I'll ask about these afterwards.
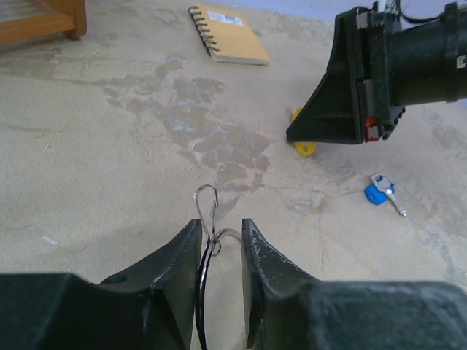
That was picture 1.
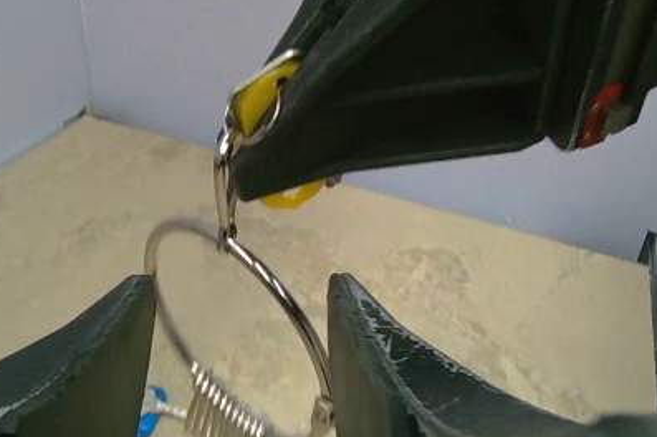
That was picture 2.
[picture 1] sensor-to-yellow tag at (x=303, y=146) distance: 11.7 in
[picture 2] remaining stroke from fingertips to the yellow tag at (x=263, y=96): 1.5 in
